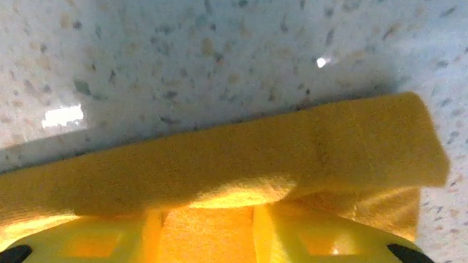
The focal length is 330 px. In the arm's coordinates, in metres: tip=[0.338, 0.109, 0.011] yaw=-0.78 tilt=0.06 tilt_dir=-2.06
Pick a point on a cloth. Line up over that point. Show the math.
Cloth: at (356, 160)
Spot straight below the gripper: (206, 208)
Error right in the picture ≈ 0.033 m
Error up in the picture ≈ 0.026 m
Picture right, in the arm's axes = (cos(yaw), sin(yaw)) = (cos(-0.78), sin(-0.78)) = (0.711, -0.703)
Picture up, in the arm's axes = (-sin(yaw), cos(yaw)) = (0.703, 0.711)
Move = error right · picture right + error up · picture up = 0.033 · (0.711, -0.703) + 0.026 · (0.703, 0.711) = (0.042, -0.005) m
Goal = tip + move = (0.338, 0.109) + (0.042, -0.005) = (0.380, 0.104) m
Distance to move = √(0.042² + (-0.005)²) = 0.042 m
Lined up before the move (within 0.02 m)? 0.042 ≥ 0.02, so no
